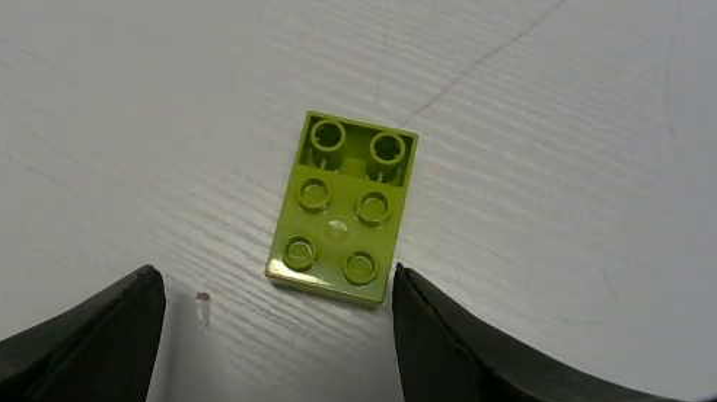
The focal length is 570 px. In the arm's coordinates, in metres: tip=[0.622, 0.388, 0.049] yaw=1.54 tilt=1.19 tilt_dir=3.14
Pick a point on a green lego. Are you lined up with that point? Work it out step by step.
Green lego: at (334, 242)
Spot straight below the gripper: (276, 282)
Gap right in the picture ~ 0.015 m
Gap up in the picture ~ 0.010 m
Picture right, in the arm's axes = (cos(yaw), sin(yaw)) = (cos(1.54), sin(1.54)) = (0.031, 1.000)
Picture up, in the arm's axes = (-sin(yaw), cos(yaw)) = (-1.000, 0.031)
Move = gap right * picture right + gap up * picture up = 0.015 * (0.031, 1.000) + 0.010 * (-1.000, 0.031) = (-0.010, 0.015) m
New position = tip + move = (0.622, 0.388) + (-0.010, 0.015) = (0.612, 0.403) m
Distance to move = sqrt((-0.010)**2 + 0.015**2) = 0.018 m
Lined up (within 0.02 m)? 0.018 < 0.02, so yes
